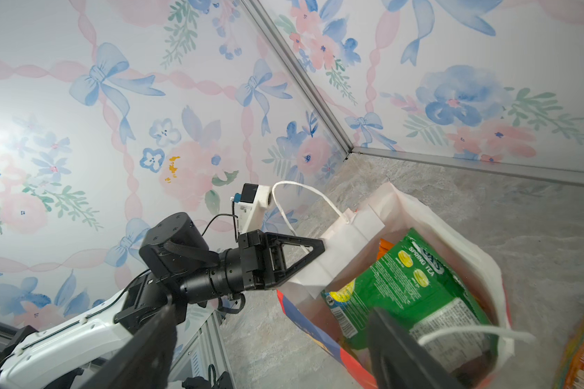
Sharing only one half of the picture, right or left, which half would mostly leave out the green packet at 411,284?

left

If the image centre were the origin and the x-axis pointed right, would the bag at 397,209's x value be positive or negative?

positive

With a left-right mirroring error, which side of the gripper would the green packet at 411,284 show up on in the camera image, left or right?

left

